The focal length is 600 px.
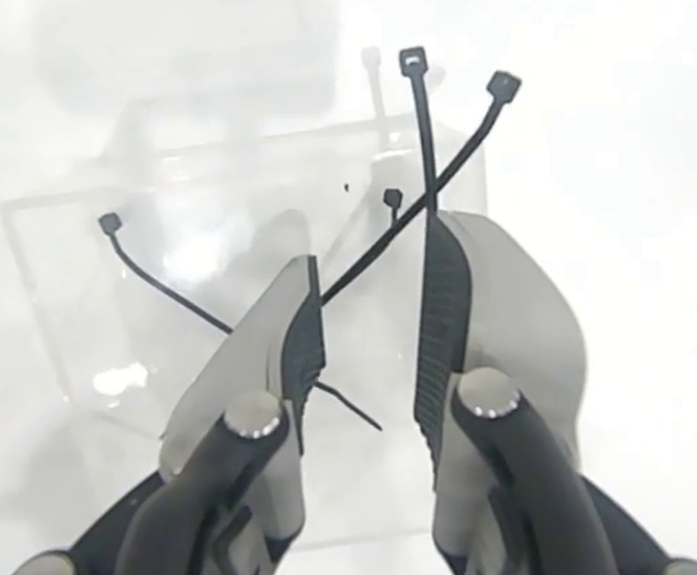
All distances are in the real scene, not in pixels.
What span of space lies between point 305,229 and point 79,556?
0.319ft

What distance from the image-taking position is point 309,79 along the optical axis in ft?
0.472

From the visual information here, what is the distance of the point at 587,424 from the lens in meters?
0.184

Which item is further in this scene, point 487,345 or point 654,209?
point 654,209

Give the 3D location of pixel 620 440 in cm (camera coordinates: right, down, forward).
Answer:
(8.6, 4.8, 18.7)

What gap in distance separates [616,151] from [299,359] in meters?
0.104

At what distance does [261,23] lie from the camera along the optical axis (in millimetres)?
139

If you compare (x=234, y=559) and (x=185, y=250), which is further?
(x=185, y=250)

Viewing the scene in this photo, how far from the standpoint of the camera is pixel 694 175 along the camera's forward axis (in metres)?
0.158

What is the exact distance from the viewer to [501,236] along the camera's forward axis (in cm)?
11.2

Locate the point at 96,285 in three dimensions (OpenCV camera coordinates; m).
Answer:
(-0.066, -0.001, 0.160)

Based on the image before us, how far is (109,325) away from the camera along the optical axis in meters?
0.165

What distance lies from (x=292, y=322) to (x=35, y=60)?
0.092 m

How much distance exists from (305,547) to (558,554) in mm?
142

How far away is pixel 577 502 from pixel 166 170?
12.0 centimetres

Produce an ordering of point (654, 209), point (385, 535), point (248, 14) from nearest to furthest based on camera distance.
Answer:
point (248, 14) < point (654, 209) < point (385, 535)

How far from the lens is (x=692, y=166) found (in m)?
0.157

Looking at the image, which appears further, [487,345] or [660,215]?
[660,215]

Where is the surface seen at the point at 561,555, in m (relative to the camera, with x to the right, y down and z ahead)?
(0.024, 0.030, 0.068)

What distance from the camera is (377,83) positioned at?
145 mm

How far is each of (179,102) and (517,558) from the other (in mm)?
123

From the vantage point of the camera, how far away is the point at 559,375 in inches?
3.74

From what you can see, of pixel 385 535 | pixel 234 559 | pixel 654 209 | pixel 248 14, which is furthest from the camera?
pixel 385 535
